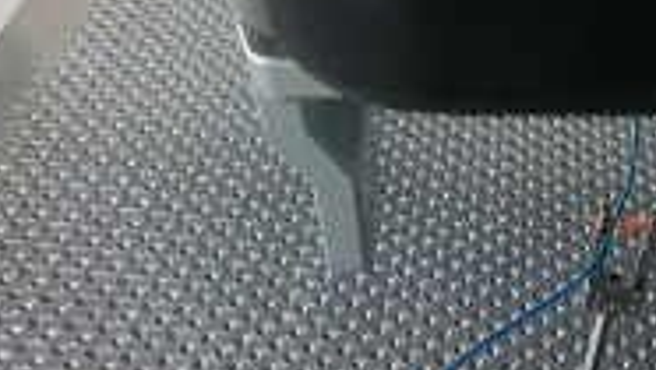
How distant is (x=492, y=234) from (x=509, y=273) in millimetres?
38

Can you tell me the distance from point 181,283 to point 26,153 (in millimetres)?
173

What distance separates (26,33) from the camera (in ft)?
2.958

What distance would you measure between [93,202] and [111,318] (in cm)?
10.8

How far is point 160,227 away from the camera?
0.727 metres

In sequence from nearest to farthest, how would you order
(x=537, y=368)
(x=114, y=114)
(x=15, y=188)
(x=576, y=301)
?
(x=537, y=368), (x=576, y=301), (x=15, y=188), (x=114, y=114)

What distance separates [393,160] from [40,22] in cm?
32.5

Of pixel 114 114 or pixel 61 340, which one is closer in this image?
pixel 61 340

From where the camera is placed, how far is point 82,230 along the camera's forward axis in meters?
0.725

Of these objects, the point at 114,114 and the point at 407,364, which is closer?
the point at 407,364

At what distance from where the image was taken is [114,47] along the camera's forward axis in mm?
886

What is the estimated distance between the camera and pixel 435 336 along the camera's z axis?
0.652 m

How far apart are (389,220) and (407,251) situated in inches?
1.32

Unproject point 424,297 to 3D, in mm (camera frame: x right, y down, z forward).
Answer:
(61, 72, 676)

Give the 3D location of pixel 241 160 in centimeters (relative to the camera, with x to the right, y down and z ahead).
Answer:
(-6.1, -1.8, 78.1)

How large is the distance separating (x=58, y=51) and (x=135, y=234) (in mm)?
228

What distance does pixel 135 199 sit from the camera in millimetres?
747

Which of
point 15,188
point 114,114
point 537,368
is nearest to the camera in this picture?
point 537,368

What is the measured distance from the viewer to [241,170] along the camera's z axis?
0.772m

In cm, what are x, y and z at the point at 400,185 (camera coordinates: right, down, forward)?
(5.1, 0.0, 76.1)

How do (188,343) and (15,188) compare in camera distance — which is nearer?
(188,343)

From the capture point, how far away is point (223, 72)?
86.3 cm

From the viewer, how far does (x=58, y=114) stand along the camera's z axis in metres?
0.820
